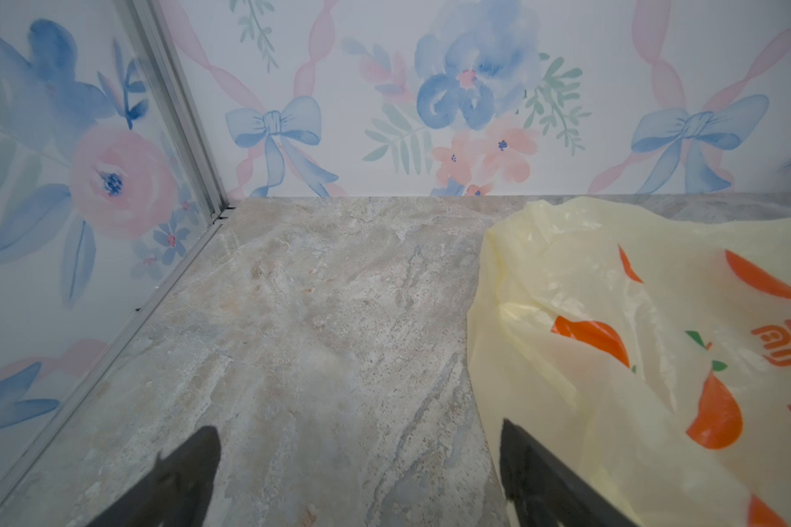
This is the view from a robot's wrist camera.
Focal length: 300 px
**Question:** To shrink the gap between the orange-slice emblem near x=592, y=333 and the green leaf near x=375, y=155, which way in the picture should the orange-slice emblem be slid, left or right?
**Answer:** left

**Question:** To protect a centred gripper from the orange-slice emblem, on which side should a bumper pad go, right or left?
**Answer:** right

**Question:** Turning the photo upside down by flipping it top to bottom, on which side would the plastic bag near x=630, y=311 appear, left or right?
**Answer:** right

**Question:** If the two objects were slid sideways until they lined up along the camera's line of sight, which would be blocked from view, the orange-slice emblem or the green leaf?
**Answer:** the green leaf

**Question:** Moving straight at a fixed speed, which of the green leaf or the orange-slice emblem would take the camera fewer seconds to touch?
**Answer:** the orange-slice emblem

